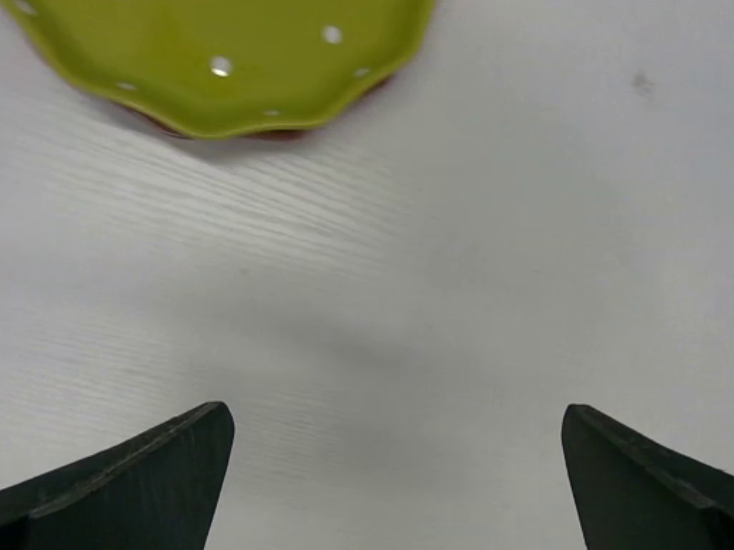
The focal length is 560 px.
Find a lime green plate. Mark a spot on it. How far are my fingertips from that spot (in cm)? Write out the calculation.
Where the fingertips would meet: pixel (396, 415), depth ≈ 14.9 cm
Lime green plate: pixel (217, 68), depth ≈ 23.5 cm
Forward = object depth − fingertip depth = 23.5 − 14.9 = 8.6 cm
Right of the fingertips ≈ -7.9 cm
Down from the fingertips ≈ -13.7 cm
Total distance = √(forward² + right² + down²) = √(8.6² + (-7.9)² + (-13.7)²) = 18.0 cm
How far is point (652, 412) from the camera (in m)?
0.364
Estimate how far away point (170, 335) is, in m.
0.276
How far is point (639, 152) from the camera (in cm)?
33.0
